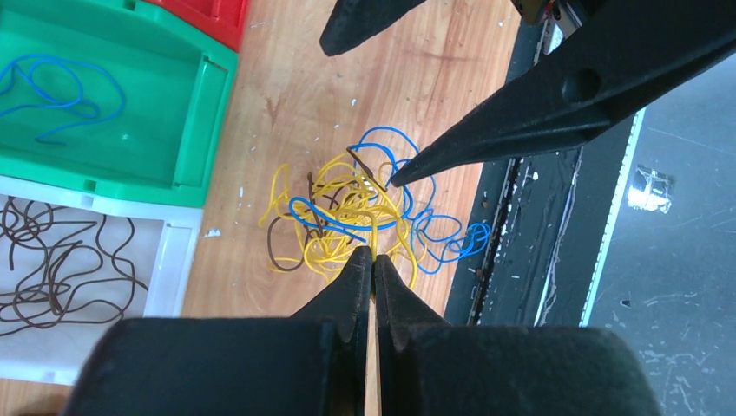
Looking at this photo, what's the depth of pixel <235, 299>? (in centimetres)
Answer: The distance from the camera to pixel <235, 299> is 32.6 centimetres.
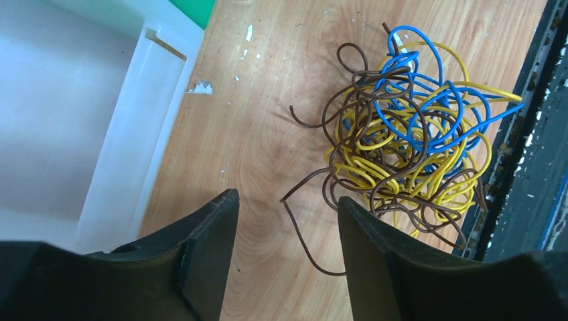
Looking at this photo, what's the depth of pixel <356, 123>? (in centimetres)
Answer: The distance from the camera to pixel <356, 123> is 15.4 centimetres.
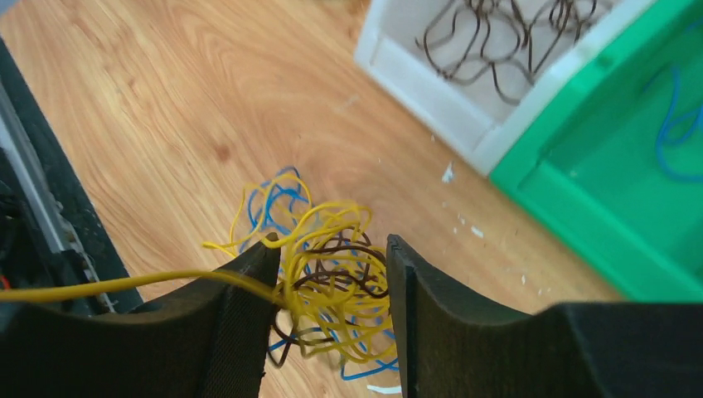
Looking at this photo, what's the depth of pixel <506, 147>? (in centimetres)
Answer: The distance from the camera to pixel <506, 147> is 18.8 centimetres.
